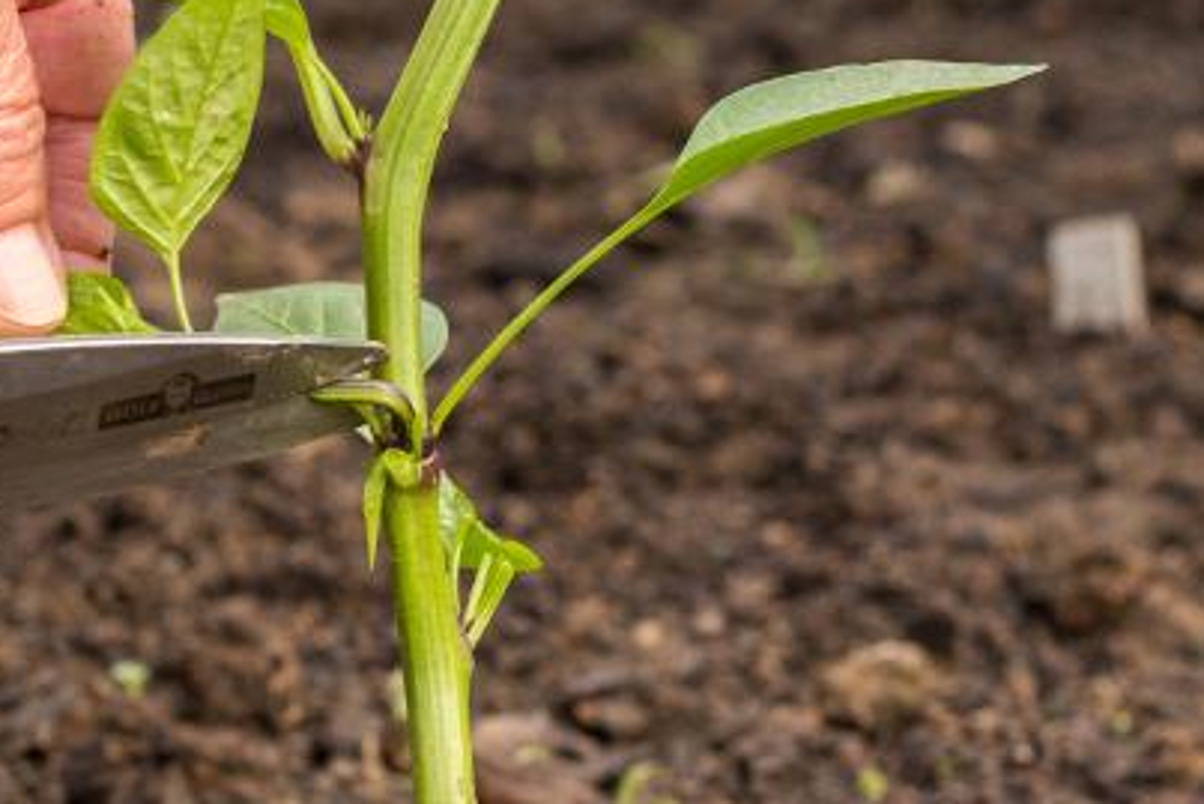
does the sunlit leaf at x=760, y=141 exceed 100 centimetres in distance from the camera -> No.
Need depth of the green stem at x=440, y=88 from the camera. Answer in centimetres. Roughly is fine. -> 61
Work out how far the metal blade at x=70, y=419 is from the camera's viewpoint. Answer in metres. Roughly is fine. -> 0.62
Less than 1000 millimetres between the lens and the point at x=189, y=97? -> Yes.
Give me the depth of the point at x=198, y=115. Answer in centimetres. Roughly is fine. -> 62
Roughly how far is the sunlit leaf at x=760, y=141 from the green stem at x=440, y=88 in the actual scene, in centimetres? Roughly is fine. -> 5
